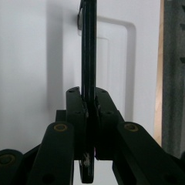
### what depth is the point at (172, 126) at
140 cm

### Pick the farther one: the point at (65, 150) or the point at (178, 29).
The point at (178, 29)

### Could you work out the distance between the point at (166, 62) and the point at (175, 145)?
67 cm

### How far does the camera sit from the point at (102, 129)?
8 cm

